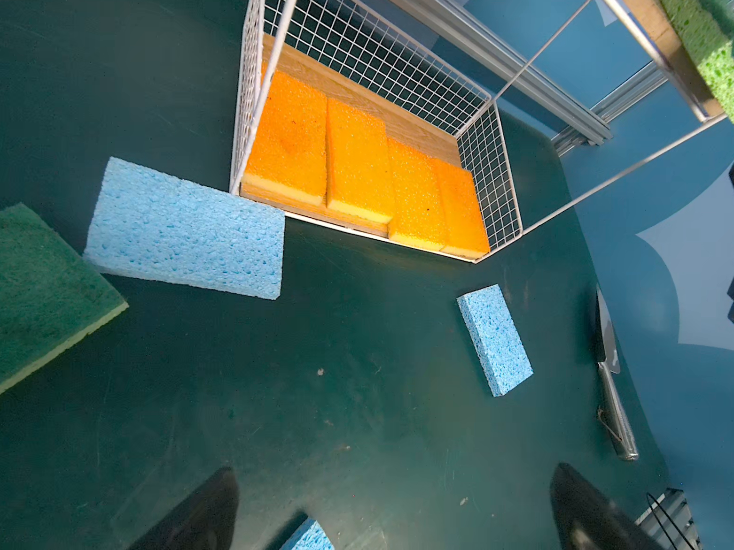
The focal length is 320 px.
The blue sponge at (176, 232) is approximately 7.1 centimetres in width.
